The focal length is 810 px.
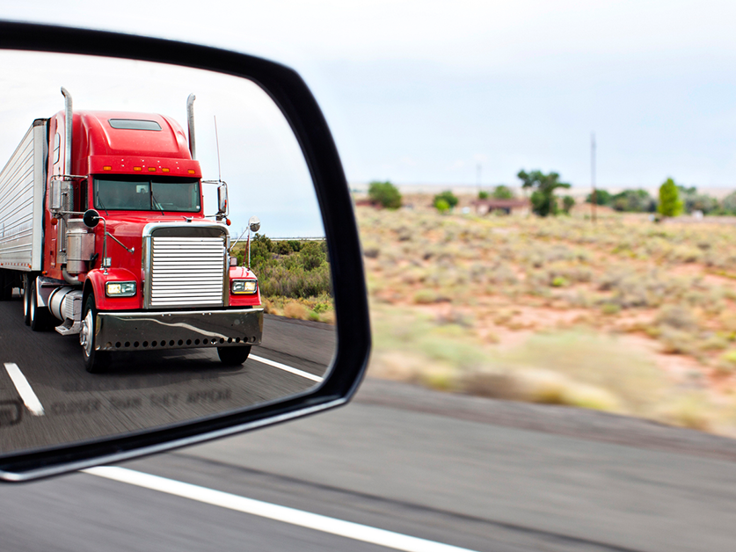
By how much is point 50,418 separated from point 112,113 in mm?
606

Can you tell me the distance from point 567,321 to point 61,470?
1539 cm

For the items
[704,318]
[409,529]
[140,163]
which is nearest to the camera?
[140,163]

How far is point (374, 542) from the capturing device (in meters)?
3.88

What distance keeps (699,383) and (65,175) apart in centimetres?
946

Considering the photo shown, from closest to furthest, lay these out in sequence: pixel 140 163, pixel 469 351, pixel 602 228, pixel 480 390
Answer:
1. pixel 140 163
2. pixel 480 390
3. pixel 469 351
4. pixel 602 228

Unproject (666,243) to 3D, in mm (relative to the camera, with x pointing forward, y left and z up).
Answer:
(40267, -14804, 1595)

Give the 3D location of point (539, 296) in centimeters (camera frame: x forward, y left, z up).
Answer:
(1964, -416, -50)

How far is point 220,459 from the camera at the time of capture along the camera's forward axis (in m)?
5.02

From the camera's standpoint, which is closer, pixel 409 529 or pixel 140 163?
pixel 140 163

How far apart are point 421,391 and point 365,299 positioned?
506 centimetres

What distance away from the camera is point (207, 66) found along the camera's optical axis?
191cm

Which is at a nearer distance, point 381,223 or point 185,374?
point 185,374

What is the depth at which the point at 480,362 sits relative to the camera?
9.24m

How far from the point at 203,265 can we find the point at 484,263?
26205mm

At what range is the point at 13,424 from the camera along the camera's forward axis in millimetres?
1431

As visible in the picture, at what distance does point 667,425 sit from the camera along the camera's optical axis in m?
6.34

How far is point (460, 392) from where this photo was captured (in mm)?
7542

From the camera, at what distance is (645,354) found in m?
11.6

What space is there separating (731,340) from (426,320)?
5149 millimetres

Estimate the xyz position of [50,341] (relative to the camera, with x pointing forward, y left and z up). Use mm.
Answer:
(1599, 632, -130)

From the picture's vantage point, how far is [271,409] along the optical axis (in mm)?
2034

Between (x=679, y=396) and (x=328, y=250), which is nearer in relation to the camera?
(x=328, y=250)
